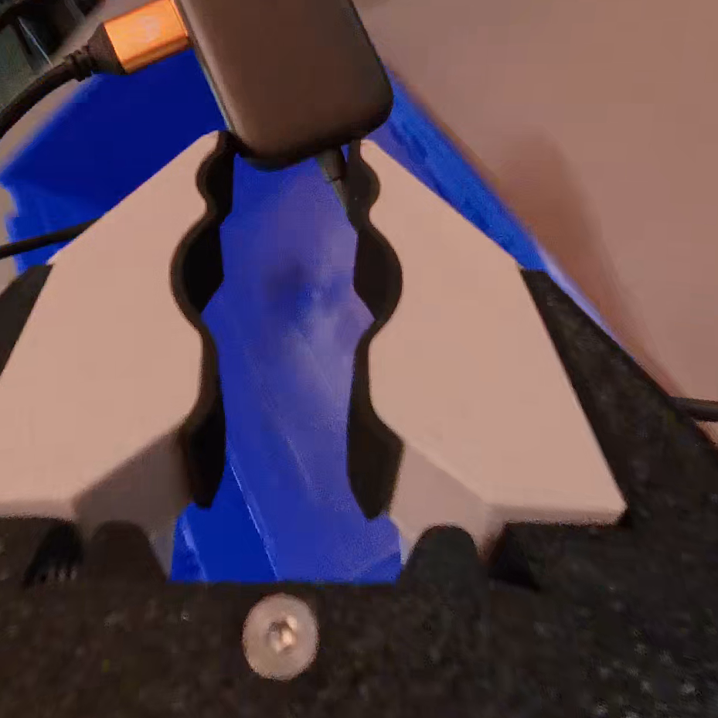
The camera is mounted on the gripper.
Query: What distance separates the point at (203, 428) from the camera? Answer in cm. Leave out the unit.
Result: 7.5
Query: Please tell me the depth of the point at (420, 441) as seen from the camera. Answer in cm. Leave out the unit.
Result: 7.5
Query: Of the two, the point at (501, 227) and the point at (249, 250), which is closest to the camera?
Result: point at (501, 227)
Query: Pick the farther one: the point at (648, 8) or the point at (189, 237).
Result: point at (648, 8)
